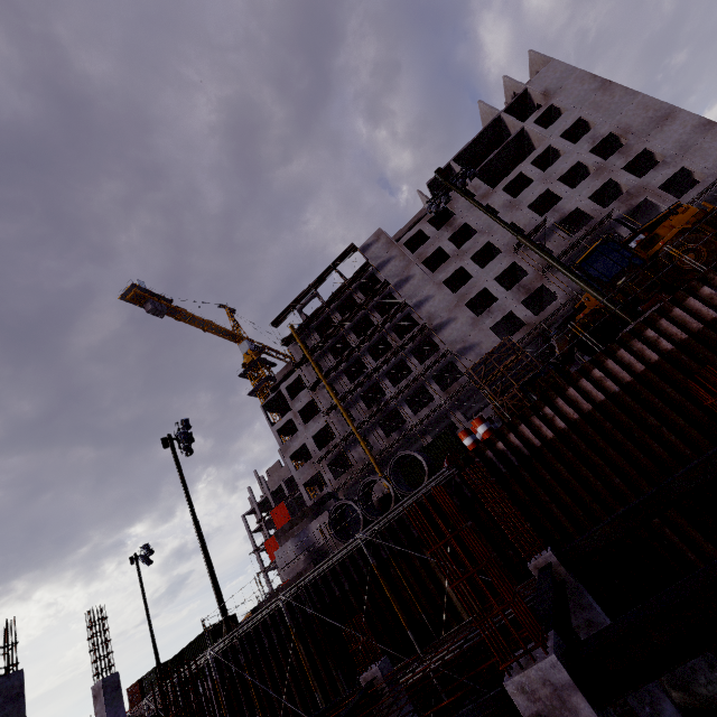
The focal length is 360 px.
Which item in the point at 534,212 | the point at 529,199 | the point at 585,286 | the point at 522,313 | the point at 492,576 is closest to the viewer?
the point at 492,576

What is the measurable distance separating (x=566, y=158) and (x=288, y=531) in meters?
45.3

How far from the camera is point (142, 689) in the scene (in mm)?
43094

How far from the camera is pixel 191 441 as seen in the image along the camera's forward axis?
925 inches

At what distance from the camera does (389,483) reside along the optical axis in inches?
580

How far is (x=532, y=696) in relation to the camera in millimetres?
3422

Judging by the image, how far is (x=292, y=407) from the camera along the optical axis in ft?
153

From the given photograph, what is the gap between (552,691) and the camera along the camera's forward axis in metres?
3.37

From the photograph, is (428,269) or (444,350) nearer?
(444,350)

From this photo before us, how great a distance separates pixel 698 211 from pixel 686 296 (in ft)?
18.3

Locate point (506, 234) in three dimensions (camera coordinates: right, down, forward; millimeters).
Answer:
(16459, -13726, 39750)

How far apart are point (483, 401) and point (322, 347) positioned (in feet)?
71.3

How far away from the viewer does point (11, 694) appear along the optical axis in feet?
24.2

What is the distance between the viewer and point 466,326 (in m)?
39.1

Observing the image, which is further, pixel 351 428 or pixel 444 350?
pixel 351 428

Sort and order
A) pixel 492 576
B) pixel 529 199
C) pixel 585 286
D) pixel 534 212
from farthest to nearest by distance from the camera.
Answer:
pixel 534 212 > pixel 529 199 > pixel 585 286 > pixel 492 576

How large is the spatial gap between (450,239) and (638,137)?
2013cm

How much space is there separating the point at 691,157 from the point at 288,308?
45759mm

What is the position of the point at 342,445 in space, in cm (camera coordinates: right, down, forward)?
(-190, 1013, 4184)

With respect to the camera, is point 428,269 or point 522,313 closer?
point 522,313

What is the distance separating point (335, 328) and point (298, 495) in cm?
4158

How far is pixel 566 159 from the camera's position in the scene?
1533 inches

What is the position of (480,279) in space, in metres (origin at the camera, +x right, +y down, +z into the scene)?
(13.50, -8.77, 39.81)
